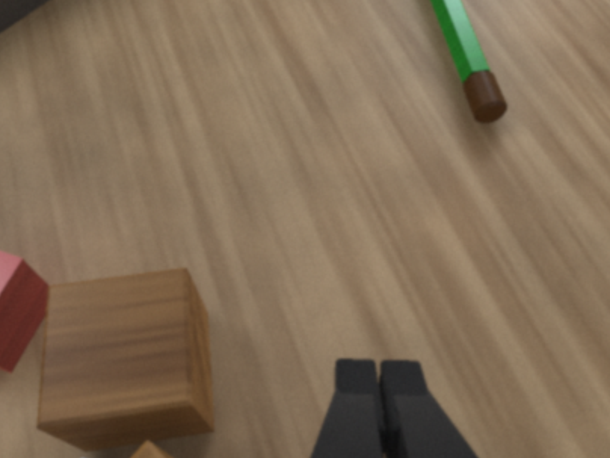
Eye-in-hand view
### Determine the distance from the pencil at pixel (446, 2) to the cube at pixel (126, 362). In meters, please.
0.157

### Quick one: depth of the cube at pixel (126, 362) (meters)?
0.131

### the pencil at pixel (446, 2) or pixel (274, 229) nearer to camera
pixel (274, 229)

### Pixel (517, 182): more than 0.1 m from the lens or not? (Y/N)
Y

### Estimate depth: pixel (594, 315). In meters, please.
0.164

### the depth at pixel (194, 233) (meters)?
0.180

